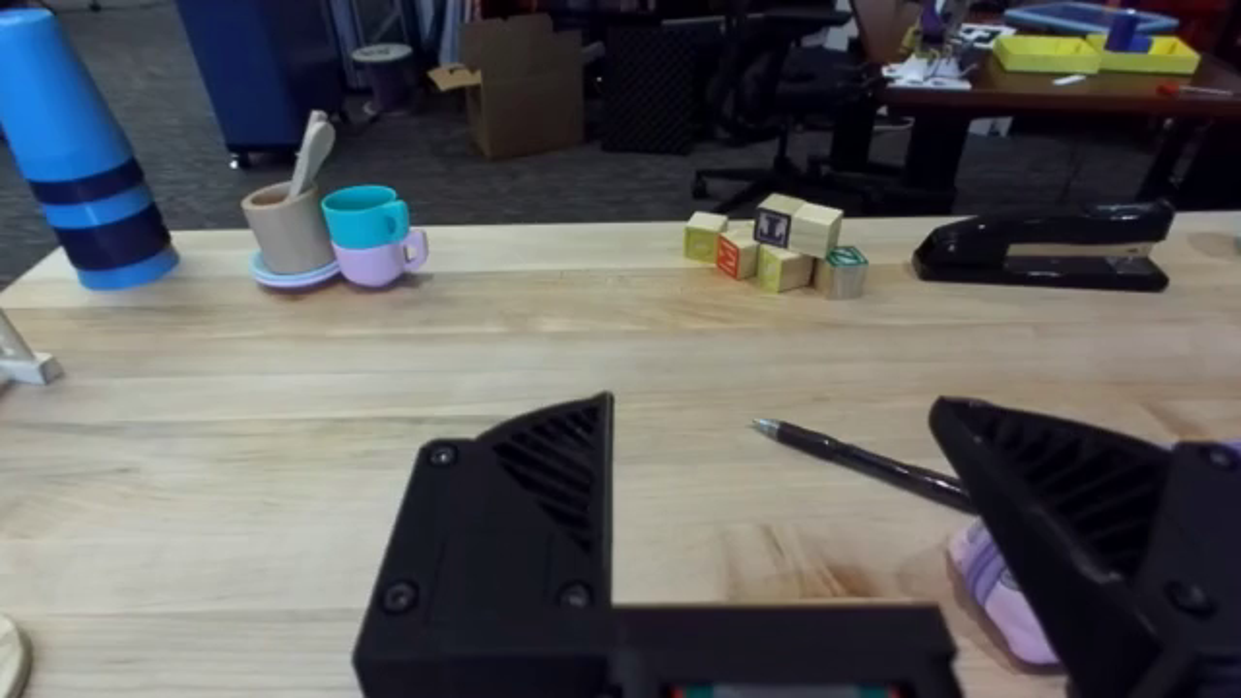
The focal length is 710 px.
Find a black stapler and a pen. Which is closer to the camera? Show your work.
Black stapler: pixel (1071, 251), depth: about 54.9 cm
Pen: pixel (920, 481), depth: about 38.5 cm
Comparison: 38.5 < 54.9
Closer: pen
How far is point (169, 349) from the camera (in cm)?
50.6
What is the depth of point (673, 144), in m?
3.154
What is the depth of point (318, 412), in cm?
45.0
